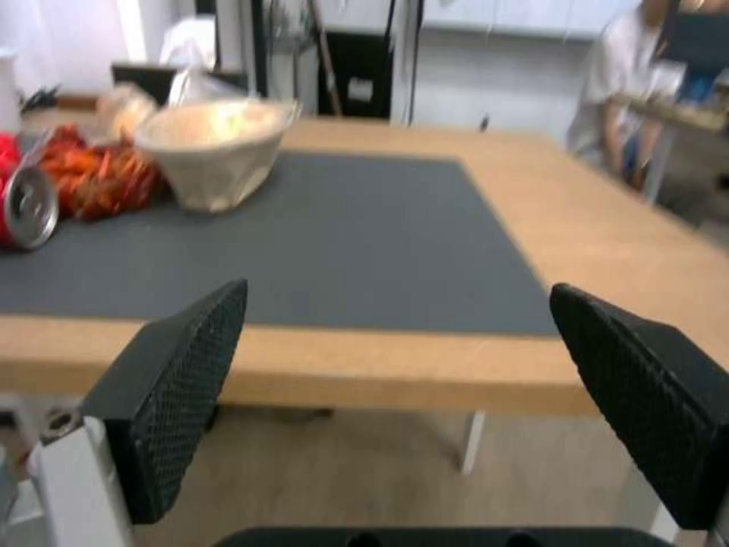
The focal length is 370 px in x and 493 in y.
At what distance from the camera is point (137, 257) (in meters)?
0.32

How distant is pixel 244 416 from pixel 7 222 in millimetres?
976

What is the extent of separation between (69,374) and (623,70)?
6.667 feet

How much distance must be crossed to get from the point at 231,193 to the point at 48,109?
595mm

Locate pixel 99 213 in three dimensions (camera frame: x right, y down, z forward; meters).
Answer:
(-0.261, -0.045, 0.357)

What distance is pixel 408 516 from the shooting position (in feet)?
3.21

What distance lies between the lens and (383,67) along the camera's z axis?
2.57m

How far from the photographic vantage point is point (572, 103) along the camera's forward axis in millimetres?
2780

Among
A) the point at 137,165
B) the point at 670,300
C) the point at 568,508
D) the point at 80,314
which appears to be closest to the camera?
the point at 80,314

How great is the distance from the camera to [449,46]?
8.617ft

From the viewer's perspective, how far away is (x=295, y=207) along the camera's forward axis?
0.43 m

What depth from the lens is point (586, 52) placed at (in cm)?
264.6

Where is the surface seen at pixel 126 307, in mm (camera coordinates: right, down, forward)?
(-177, 18, 271)

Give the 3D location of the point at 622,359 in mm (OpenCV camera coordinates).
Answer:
(62, 16, 89)

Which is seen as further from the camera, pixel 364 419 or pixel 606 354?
pixel 364 419

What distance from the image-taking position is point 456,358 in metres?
0.24

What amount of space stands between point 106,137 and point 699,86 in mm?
1497

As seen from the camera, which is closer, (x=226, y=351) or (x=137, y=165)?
(x=226, y=351)

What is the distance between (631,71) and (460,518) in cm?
160.9

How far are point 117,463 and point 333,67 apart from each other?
2766 millimetres

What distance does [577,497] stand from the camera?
1.04 metres

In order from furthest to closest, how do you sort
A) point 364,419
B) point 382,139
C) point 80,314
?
point 364,419 > point 382,139 > point 80,314

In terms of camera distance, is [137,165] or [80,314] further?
[137,165]
